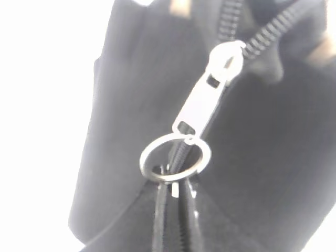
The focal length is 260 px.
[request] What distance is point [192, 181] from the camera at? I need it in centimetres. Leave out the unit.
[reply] 10.1
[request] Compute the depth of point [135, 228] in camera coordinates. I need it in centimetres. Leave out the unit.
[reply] 7.2
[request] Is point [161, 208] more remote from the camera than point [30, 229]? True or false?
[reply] False
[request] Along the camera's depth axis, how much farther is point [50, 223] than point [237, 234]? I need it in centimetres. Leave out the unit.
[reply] 9.6
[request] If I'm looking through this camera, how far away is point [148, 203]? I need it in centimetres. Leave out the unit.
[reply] 8.5
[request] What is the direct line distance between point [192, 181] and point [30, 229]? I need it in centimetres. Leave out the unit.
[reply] 11.9
